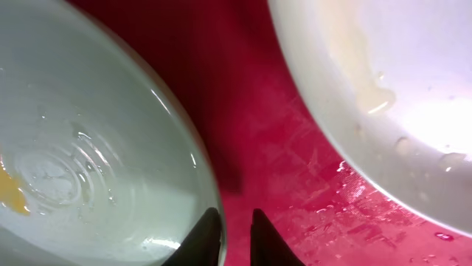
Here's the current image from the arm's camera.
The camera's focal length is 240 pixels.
When the wet cream plate at <397, 88> is moved to the green plate at <88, 148>, does it go right or left in the photo? Left.
Given the green plate at <88, 148>, is the wet cream plate at <397, 88> down or up from it in the picture? Up.
Would a 32 millimeters advance along the gripper axis move the fingertips beyond the level of the green plate at <88, 148>? Yes.
